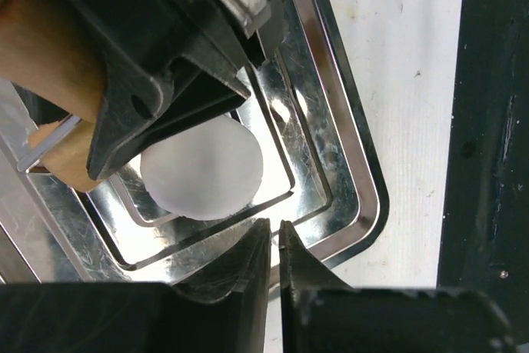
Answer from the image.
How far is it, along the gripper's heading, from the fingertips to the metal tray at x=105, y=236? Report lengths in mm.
About 29 mm.

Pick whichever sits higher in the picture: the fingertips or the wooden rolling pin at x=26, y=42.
The wooden rolling pin at x=26, y=42.

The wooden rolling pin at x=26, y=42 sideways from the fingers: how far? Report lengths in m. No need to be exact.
0.05 m left.

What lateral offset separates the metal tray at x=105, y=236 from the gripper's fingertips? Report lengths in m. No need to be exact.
0.11 m left.

